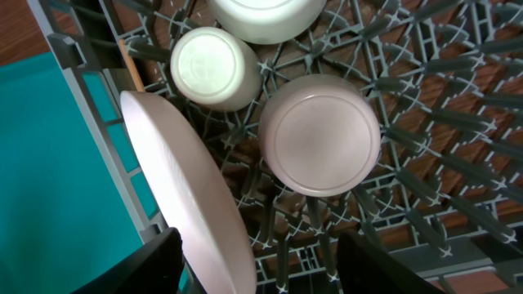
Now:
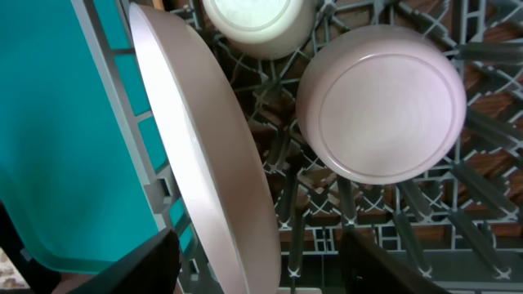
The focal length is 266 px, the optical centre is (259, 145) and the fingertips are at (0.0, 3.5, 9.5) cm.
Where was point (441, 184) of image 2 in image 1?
[391, 190]
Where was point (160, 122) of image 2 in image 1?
[148, 175]
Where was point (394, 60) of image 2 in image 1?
[319, 100]
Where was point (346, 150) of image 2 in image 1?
[303, 173]
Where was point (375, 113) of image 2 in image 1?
[316, 140]
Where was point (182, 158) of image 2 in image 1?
[170, 203]
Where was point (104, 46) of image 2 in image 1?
[98, 121]
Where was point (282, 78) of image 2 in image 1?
[246, 124]
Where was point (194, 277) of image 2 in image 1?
out of view
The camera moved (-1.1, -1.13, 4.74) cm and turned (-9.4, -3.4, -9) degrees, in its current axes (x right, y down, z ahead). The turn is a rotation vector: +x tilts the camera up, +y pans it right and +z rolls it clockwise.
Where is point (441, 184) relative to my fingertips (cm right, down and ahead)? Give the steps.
In image 1: (391, 190)
Lens distortion: small
Corrected for the turn = (391, 190) rotated by (9.4, 3.4, 9) degrees = (403, 168)
Disparity in x = 403 - 441 = -38 px
Pixels from centre = 403 - 259 = 144 px
Depth = (focal length · move right - pixels from centre · move ahead) / disparity = (266 · (-1.1) - 144 · 4.74) / (-38) = (-292.6 - 682.56) / (-38) = -975.16 / (-38) = 25.7 cm
Right of the camera ≈ 17.8 cm
Down from the camera ≈ 3.8 cm
Offset = (right, down, depth) - fingertips = (17.8, 3.8, 25.7) - (0.0, 3.5, 9.5) = (17.8, 0.3, 16.2) cm
Would closing now pinch that exact spot? no
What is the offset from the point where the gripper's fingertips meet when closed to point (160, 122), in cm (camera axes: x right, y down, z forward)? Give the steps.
In image 1: (148, 175)
Lens distortion: small
Corrected for the turn = (148, 175) rotated by (9.4, 3.4, 9) degrees = (166, 115)
Disparity in y = 115 - 122 = -7 px, too small to triangulate
Estimated depth ≈ 22.4 cm
Right of the camera = (x - centre x) · depth / focal length = (160 - 259) · 22.4 / 266 = -8.3 cm
Down from the camera = (y - centre y) · depth / focal length = (122 - 145) · 22.4 / 266 = -1.9 cm
Offset = (right, down, depth) - fingertips = (-8.3, -1.9, 22.4) - (0.0, 3.5, 9.5) = (-8.3, -5.4, 12.9) cm
Would closing now pinch that exact spot? no
